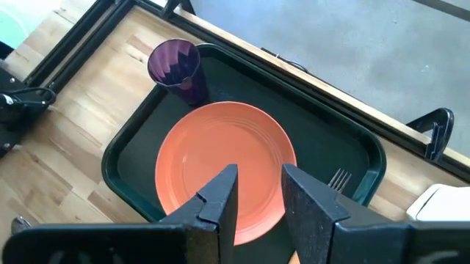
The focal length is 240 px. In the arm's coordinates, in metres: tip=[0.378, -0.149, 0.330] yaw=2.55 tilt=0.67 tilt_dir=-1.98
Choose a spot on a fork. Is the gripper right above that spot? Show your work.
Fork: pixel (341, 177)
Where the gripper would land: (272, 197)
Offset right in the picture: about 0.124 m
Offset up in the picture: about 0.035 m
Picture right, in the arm's axes = (cos(yaw), sin(yaw)) = (cos(2.55), sin(2.55)) = (-0.830, 0.558)
Picture up, in the arm's axes = (-sin(yaw), cos(yaw)) = (-0.558, -0.830)
Move = offset right * picture right + offset up * picture up = 0.124 * (-0.830, 0.558) + 0.035 * (-0.558, -0.830) = (-0.122, 0.040) m
New position = tip + move = (0.378, -0.149) + (-0.122, 0.040) = (0.256, -0.109) m
Length of the move = sqrt((-0.122)^2 + 0.040^2) = 0.128 m
Lined up (within 0.02 m)? 0.128 >= 0.02, so no
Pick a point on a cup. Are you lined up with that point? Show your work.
Cup: pixel (173, 65)
Where the gripper would land: (272, 197)
Offset right in the picture: about -0.169 m
Offset up in the picture: about 0.230 m
Picture right, in the arm's axes = (cos(yaw), sin(yaw)) = (cos(2.55), sin(2.55)) = (-0.830, 0.558)
Picture up, in the arm's axes = (-sin(yaw), cos(yaw)) = (-0.558, -0.830)
Move = offset right * picture right + offset up * picture up = -0.169 * (-0.830, 0.558) + 0.230 * (-0.558, -0.830) = (0.012, -0.285) m
New position = tip + move = (0.378, -0.149) + (0.012, -0.285) = (0.390, -0.434) m
Length of the move = sqrt(0.012^2 + (-0.285)^2) = 0.285 m
Lined up (within 0.02 m)? 0.285 >= 0.02, so no
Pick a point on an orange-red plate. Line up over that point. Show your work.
Orange-red plate: pixel (228, 133)
Where the gripper would land: (272, 197)
Offset right in the picture: about -0.080 m
Offset up in the picture: about 0.121 m
Picture right, in the arm's axes = (cos(yaw), sin(yaw)) = (cos(2.55), sin(2.55)) = (-0.830, 0.558)
Picture up, in the arm's axes = (-sin(yaw), cos(yaw)) = (-0.558, -0.830)
Move = offset right * picture right + offset up * picture up = -0.080 * (-0.830, 0.558) + 0.121 * (-0.558, -0.830) = (-0.001, -0.145) m
New position = tip + move = (0.378, -0.149) + (-0.001, -0.145) = (0.377, -0.294) m
Length of the move = sqrt((-0.001)^2 + (-0.145)^2) = 0.145 m
Lined up before the move (within 0.02 m)? 0.145 >= 0.02, so no
